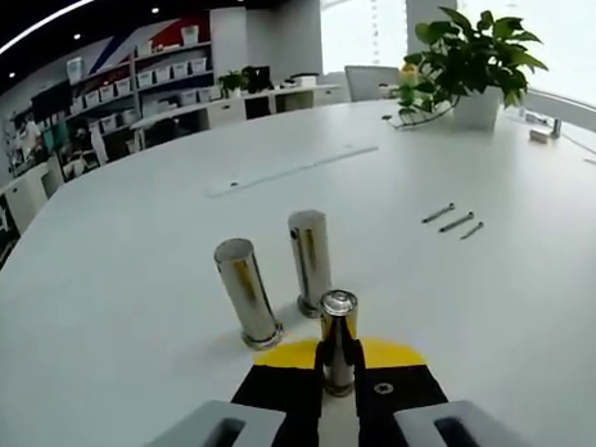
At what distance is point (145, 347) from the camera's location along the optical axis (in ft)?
0.498

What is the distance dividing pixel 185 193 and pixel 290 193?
165 millimetres

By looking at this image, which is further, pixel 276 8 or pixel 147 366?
pixel 276 8

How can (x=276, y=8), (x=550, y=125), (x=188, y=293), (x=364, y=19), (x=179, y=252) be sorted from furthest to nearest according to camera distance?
(x=276, y=8), (x=364, y=19), (x=550, y=125), (x=179, y=252), (x=188, y=293)

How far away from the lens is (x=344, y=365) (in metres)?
0.105

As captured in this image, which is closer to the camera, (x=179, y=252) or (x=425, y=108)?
(x=179, y=252)

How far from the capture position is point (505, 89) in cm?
46.5

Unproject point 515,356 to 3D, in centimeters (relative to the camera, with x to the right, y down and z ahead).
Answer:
(12.3, 8.0, 10.6)

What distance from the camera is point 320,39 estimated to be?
383.9 centimetres

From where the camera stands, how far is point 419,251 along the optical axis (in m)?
0.206

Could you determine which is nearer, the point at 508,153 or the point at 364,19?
the point at 508,153

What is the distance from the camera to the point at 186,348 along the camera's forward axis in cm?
15.1

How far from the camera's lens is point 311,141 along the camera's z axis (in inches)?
21.16

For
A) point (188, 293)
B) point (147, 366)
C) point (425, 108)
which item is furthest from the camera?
point (425, 108)

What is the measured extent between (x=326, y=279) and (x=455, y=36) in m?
0.784

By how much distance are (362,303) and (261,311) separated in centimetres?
6.9

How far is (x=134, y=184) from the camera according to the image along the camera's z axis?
466 mm

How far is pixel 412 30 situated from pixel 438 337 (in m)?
3.251

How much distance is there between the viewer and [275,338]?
0.496ft

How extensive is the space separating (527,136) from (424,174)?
1.813ft

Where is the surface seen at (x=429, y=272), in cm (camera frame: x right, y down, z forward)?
(9.7, 3.7, 18.3)

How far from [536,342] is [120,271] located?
13.68 inches

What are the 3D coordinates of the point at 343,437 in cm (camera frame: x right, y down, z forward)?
(1.7, 10.0, 9.7)
